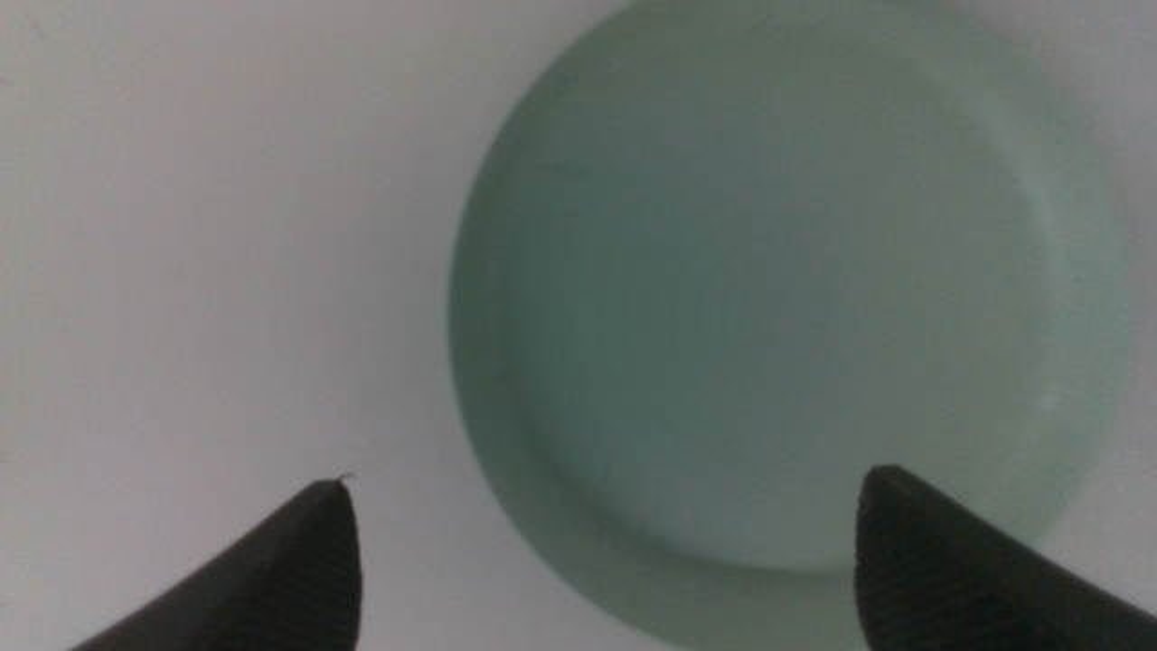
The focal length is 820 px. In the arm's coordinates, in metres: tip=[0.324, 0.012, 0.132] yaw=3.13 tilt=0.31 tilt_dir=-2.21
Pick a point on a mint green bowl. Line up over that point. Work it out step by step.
Mint green bowl: at (789, 290)
Where the gripper would land: (520, 394)
Offset right in the image ≈ 0.080 m
Offset up in the image ≈ 0.026 m
Image right, in the arm's axes = (cos(yaw), sin(yaw)) = (cos(3.13), sin(3.13)) = (-1.000, 0.012)
Image up, in the arm's axes = (-sin(yaw), cos(yaw)) = (-0.012, -1.000)
Move = offset right × image right + offset up × image up = 0.080 × (-1.000, 0.012) + 0.026 × (-0.012, -1.000) = (-0.080, -0.025) m
Goal = tip + move = (0.324, 0.012) + (-0.080, -0.025) = (0.244, -0.013) m
Distance to move = √((-0.080)² + (-0.025)²) = 0.084 m
Lined up before the move (within 0.02 m)? 0.084 ≥ 0.02, so no
